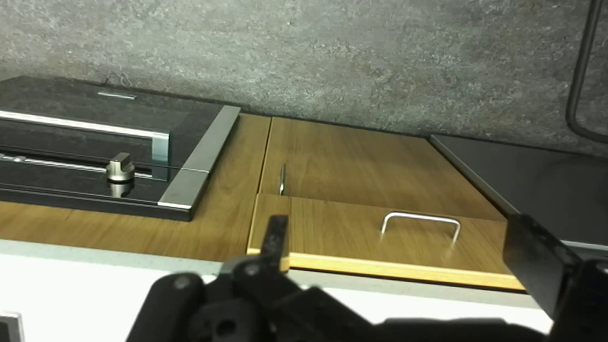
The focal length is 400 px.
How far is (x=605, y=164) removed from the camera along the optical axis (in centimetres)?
117.3

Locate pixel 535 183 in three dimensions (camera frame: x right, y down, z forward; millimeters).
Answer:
(525, 29, 896)

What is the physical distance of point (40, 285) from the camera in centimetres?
45.8

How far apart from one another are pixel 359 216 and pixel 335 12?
2.633ft

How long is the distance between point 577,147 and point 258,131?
3.541 ft

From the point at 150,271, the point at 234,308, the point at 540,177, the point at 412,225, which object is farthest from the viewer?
the point at 540,177

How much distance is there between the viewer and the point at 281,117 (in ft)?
3.808

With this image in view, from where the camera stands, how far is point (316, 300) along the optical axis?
95 millimetres

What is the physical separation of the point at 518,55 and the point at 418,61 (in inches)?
12.30

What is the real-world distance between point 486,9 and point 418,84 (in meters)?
0.282

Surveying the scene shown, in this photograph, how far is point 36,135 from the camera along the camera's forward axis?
2.263 ft

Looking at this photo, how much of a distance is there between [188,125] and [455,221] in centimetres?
59.9

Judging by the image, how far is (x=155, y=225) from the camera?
21.25 inches

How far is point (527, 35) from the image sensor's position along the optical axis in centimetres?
120.6

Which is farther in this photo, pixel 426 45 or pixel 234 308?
pixel 426 45

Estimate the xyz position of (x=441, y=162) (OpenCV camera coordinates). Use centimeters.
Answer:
(34.8, -2.1, 100.6)

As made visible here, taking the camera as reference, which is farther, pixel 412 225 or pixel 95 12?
pixel 95 12

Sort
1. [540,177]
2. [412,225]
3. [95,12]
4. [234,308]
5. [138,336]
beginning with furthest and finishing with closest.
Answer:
[95,12]
[540,177]
[412,225]
[234,308]
[138,336]

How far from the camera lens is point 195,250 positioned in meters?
0.500

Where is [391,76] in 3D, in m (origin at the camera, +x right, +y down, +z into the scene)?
(0.272, -0.293, 1.249)

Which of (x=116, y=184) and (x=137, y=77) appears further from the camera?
(x=137, y=77)

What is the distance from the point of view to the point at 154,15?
3.820ft
